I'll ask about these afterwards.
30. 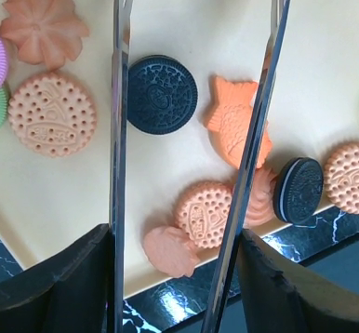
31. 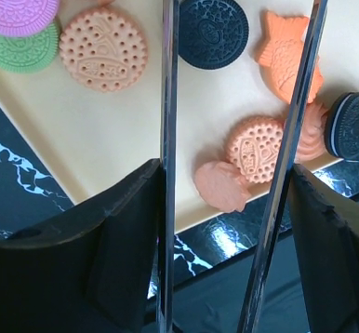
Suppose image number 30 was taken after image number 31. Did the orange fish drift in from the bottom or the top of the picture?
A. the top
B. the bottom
A.
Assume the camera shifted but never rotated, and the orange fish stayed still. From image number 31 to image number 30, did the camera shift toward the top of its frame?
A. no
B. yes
B.
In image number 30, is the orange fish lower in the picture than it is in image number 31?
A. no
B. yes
B.
